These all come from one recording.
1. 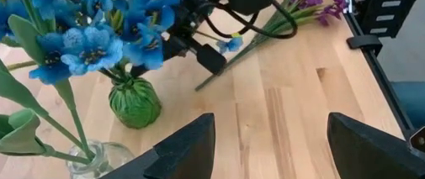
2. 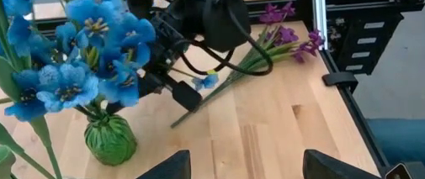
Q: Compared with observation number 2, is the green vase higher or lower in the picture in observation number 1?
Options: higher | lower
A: higher
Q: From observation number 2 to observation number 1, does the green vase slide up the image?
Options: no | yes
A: yes
